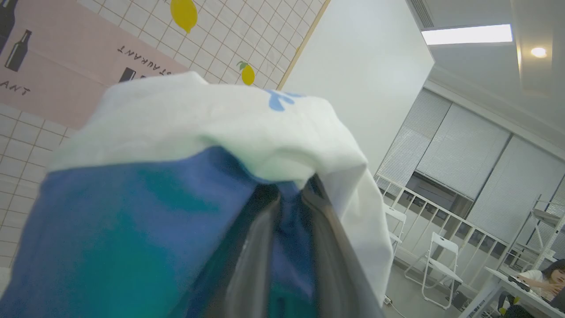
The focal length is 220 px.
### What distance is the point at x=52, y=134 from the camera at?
0.50 m

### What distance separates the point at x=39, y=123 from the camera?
0.49 m

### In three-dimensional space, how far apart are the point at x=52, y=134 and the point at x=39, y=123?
0.03 m

